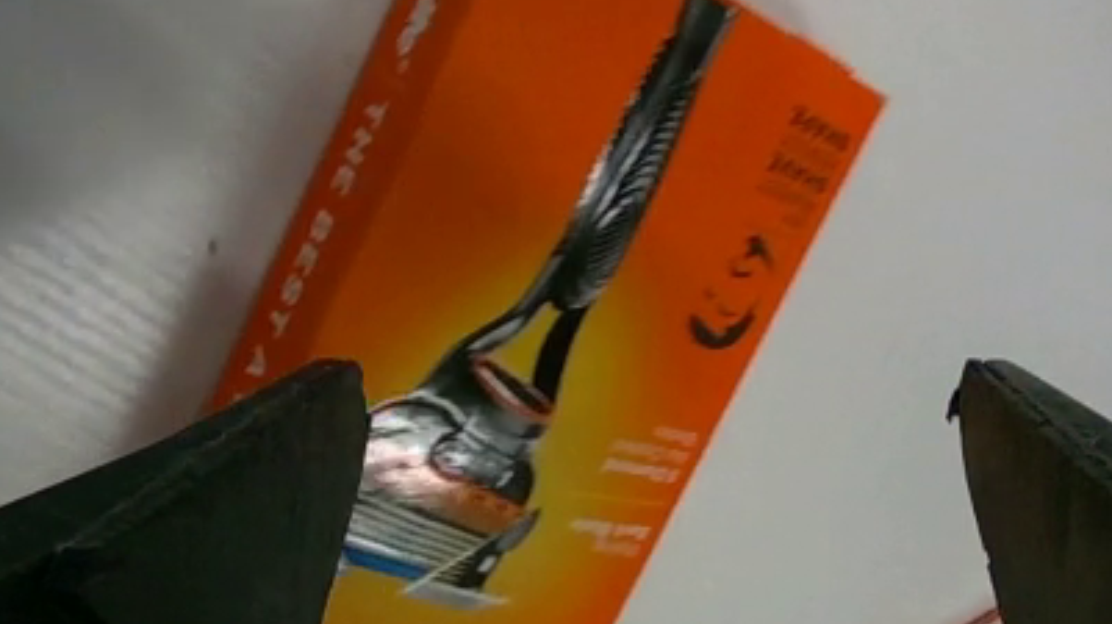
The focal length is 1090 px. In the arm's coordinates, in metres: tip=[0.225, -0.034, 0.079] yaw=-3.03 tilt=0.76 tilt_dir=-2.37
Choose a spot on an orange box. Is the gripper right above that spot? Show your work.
Orange box: at (580, 173)
Spot straight below the gripper: (501, 258)
Error right in the picture ≈ 0.015 m
Error up in the picture ≈ 0.012 m
Picture right, in the arm's axes = (cos(yaw), sin(yaw)) = (cos(-3.03), sin(-3.03)) = (-0.994, -0.111)
Picture up, in the arm's axes = (-sin(yaw), cos(yaw)) = (0.111, -0.994)
Move = error right × picture right + error up × picture up = 0.015 × (-0.994, -0.111) + 0.012 × (0.111, -0.994) = (-0.014, -0.014) m
Goal = tip + move = (0.225, -0.034) + (-0.014, -0.014) = (0.211, -0.048) m
Distance to move = √((-0.014)² + (-0.014)²) = 0.01980 m
Lined up (within 0.02 m)? 0.01980 < 0.02, so yes
